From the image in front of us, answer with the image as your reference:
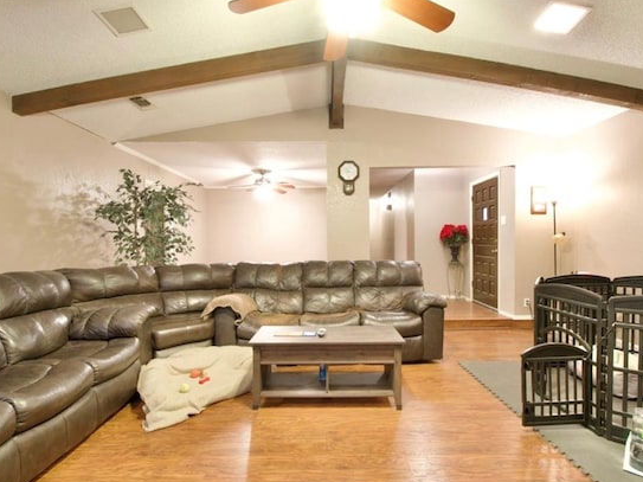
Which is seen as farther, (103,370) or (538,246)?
(538,246)

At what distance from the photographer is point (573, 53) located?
120 inches

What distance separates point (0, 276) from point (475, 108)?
4.91 metres

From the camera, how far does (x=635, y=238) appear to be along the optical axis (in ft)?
12.1

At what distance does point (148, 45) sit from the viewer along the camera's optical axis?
302 cm

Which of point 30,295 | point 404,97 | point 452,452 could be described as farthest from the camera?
point 404,97

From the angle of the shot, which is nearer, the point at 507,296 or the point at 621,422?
the point at 621,422

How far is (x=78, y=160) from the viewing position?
4.04 meters

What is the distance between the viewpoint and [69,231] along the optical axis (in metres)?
3.91

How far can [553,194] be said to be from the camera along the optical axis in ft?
15.4

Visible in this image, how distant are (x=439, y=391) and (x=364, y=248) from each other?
2.43 meters

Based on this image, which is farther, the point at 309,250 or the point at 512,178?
the point at 309,250

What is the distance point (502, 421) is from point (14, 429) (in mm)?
2759

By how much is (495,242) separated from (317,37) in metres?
3.89

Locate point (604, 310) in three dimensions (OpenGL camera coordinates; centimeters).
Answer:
(169, -42, -209)

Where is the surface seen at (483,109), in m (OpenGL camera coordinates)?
(2.02, 1.63, -4.40)

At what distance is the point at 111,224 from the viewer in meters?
4.65

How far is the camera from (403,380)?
313 centimetres

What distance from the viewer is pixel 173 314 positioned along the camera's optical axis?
3.79 m

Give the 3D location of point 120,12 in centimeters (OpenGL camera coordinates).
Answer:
(-140, 159, -252)

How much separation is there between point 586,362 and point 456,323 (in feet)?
8.43

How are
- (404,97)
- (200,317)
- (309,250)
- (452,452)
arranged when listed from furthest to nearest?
(309,250), (404,97), (200,317), (452,452)

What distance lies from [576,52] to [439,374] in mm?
3045
